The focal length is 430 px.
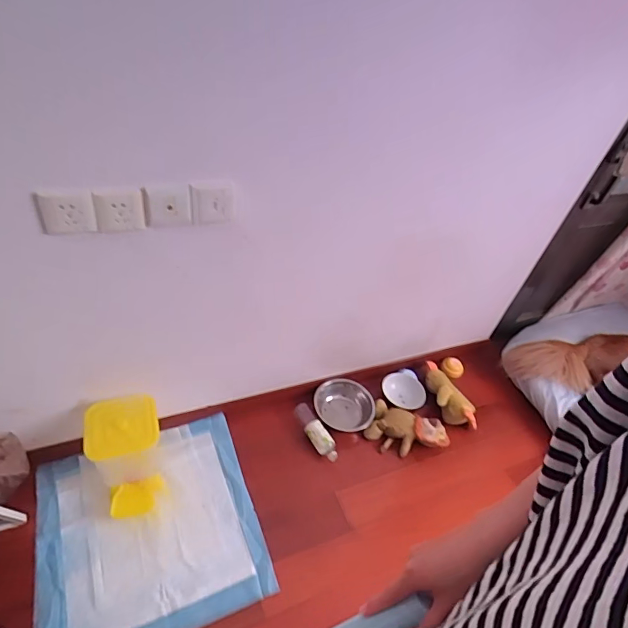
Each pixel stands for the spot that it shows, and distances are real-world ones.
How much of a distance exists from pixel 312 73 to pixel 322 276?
792 mm

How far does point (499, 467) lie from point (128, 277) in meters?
1.368

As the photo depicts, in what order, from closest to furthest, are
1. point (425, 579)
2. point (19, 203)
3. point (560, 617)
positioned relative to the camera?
point (560, 617)
point (425, 579)
point (19, 203)

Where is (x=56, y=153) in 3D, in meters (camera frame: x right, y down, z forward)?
(-0.425, -0.264, 0.708)

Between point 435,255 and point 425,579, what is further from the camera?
point 435,255

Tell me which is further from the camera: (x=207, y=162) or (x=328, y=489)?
(x=328, y=489)

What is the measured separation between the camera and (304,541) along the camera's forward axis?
126.1cm

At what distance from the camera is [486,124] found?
3.631 feet

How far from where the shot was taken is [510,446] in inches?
62.34

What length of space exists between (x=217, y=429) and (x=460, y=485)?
2.765 ft

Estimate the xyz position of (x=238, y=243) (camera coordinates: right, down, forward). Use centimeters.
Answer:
(-18.9, -17.6, 107.5)

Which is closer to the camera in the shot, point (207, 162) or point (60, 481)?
point (207, 162)

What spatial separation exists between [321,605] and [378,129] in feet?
3.874

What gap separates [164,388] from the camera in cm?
135.9

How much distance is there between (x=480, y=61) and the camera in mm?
900

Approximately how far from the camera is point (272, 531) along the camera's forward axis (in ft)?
4.144

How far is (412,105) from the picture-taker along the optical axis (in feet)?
2.884

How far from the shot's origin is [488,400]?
5.742 ft

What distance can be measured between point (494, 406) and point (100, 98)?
5.450ft

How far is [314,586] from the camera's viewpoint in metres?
1.159

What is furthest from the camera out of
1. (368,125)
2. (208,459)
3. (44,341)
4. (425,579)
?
(208,459)

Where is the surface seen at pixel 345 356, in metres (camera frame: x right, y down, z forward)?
(0.125, 0.170, 1.722)

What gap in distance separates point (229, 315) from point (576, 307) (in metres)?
1.718
